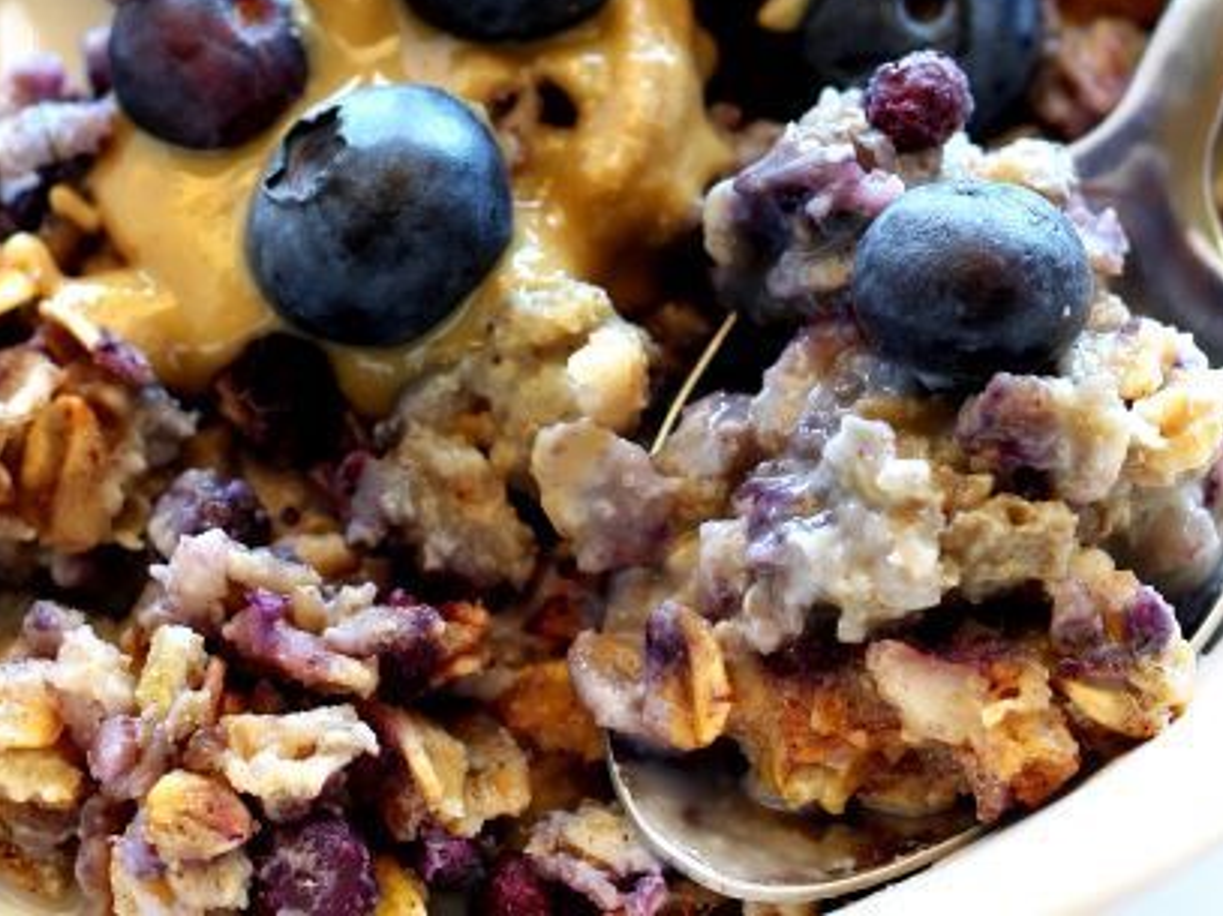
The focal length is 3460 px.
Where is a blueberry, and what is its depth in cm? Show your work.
Position in the image: (380, 214)
Edge pixels: (277, 310), (479, 121)
Size in the image = sqrt((479 - 277)**2 + (310 - 121)**2) = 277 px
Physical size ~ 1.6 cm
Distance = focal length * physical size / size in the image = 3460 * 1.6 / 277 = 20.0 cm
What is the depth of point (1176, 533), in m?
0.19
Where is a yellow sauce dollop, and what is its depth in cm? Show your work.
Position in the image: (377, 37)
Edge pixels: (94, 181), (707, 73)
Size in the image = sqrt((707 - 94)**2 + (181 - 73)**2) = 622 px
Physical size ~ 3.8 cm
Distance = focal length * physical size / size in the image = 3460 * 3.8 / 622 = 21.1 cm
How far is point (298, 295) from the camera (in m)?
0.20
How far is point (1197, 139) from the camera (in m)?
0.21
